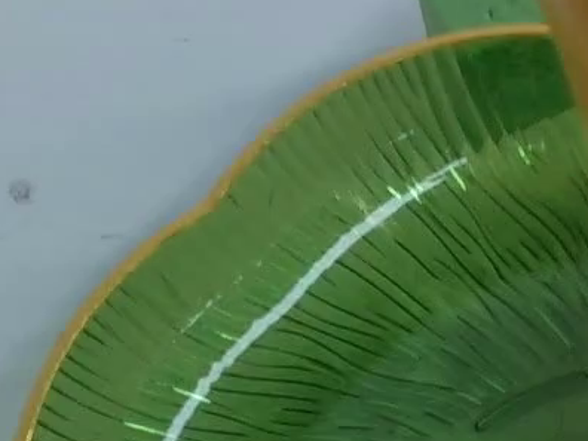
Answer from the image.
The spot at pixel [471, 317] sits 29.9 centimeters from the camera.
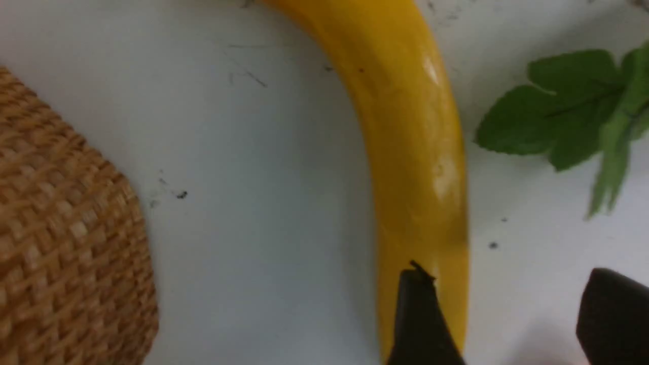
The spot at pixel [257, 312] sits 18.5 centimeters from the camera.
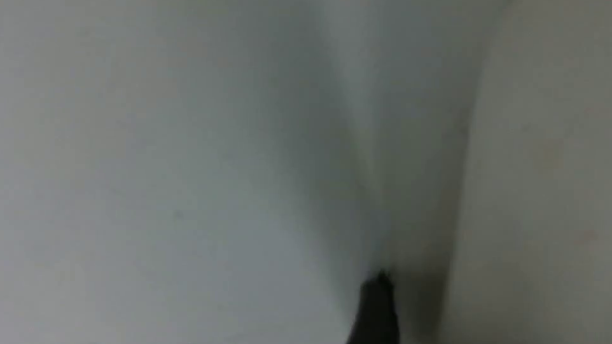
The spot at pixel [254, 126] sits 12.1 centimeters from the camera.
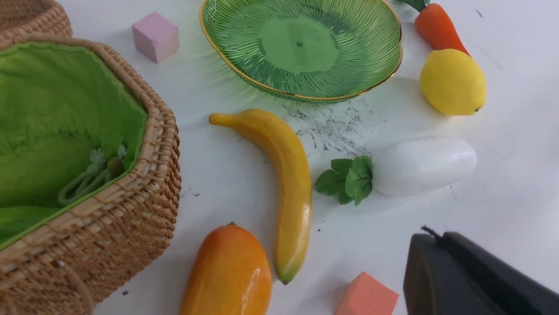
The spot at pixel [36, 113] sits 33.2 centimeters from the camera.
